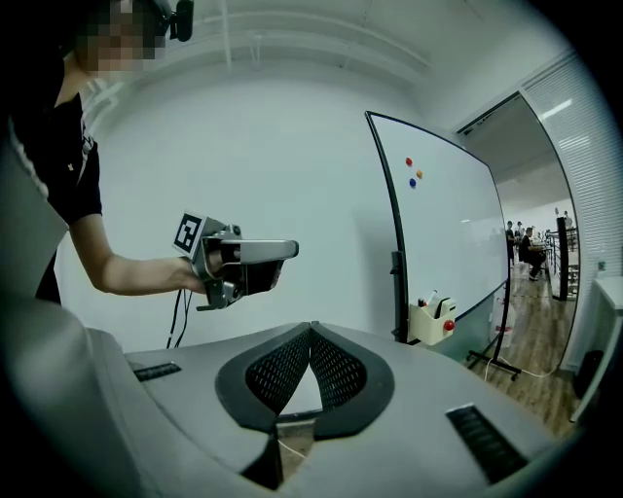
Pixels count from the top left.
Which of the spot at <417, 299> and the spot at <283, 156> is the camera farther from?
spot at <283, 156>
In this picture, how far from the camera is the spot at <411, 136>? Report lengths in mm.
451
How far is the spot at <268, 199> from where the picture was taken? Report lengths in mm.
773
